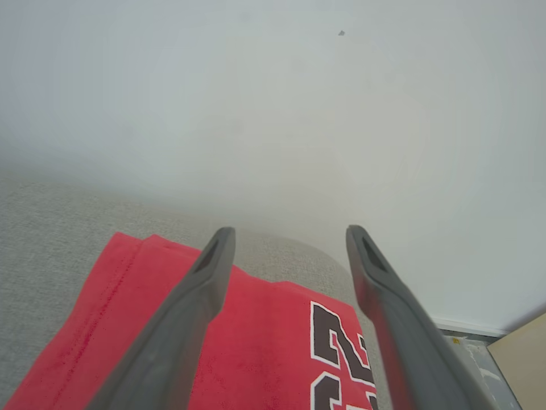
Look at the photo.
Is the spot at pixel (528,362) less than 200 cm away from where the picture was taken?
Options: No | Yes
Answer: Yes
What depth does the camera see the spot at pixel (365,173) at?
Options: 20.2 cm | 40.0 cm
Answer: 40.0 cm
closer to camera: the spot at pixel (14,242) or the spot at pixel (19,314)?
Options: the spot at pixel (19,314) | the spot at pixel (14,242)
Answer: the spot at pixel (19,314)
